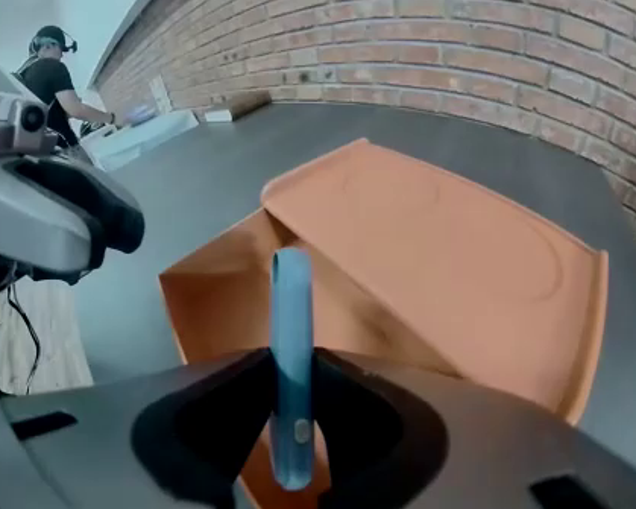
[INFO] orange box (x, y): x=447, y=263
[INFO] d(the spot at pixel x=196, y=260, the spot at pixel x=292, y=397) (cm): 13
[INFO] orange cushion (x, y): Orange cushion not visible
